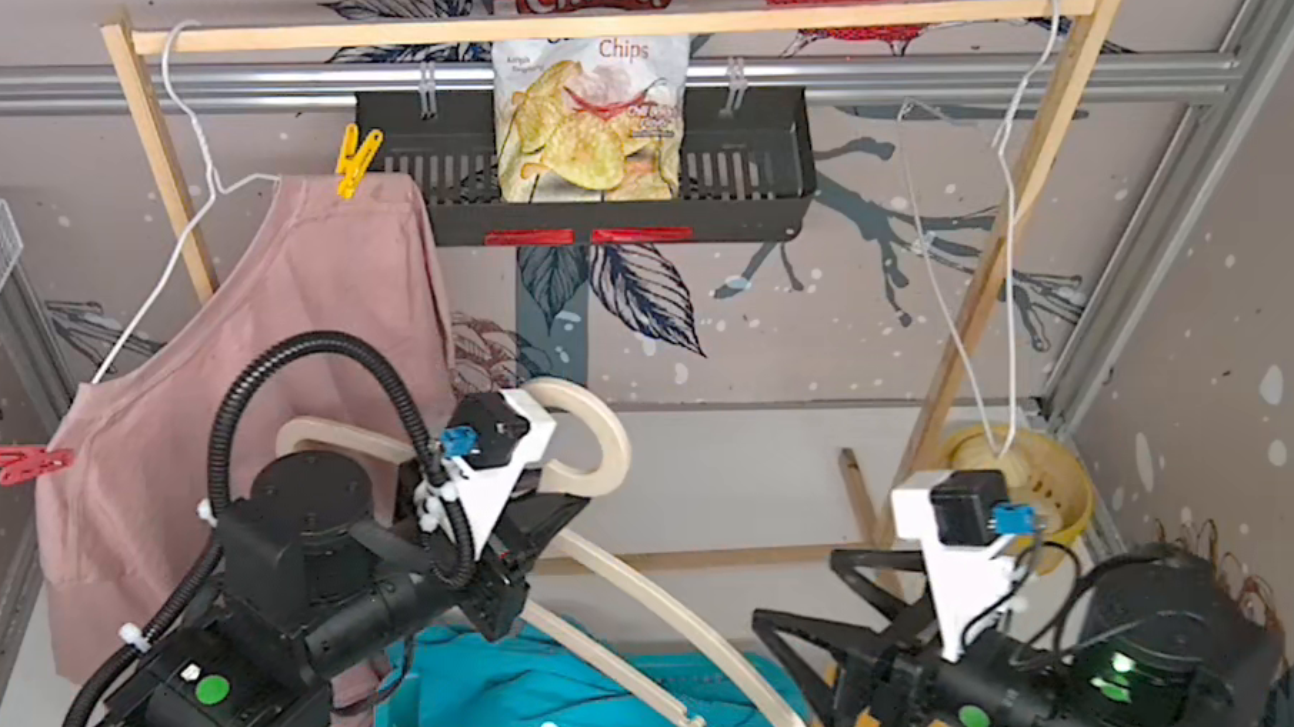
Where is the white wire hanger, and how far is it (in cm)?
(904, 113), 102.1 cm
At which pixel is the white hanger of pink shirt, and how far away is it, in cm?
(220, 183), 68.3 cm
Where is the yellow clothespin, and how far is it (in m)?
(356, 154), 0.782 m
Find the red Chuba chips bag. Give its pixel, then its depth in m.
(579, 122), 0.871 m
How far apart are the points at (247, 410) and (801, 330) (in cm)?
91.6
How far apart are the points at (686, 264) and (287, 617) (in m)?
0.80
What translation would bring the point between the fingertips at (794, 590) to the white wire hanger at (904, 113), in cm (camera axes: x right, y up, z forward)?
21.7, 43.3, 40.2
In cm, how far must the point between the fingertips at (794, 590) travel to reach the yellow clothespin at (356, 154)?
45.5
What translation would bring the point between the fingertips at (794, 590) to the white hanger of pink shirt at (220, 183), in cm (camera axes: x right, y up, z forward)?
-36.0, 26.2, 6.4
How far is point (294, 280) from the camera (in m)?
0.78
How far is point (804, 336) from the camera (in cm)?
122.9
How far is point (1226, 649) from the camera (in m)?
0.43
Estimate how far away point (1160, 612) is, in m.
0.45
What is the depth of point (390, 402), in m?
0.50
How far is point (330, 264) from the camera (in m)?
0.80
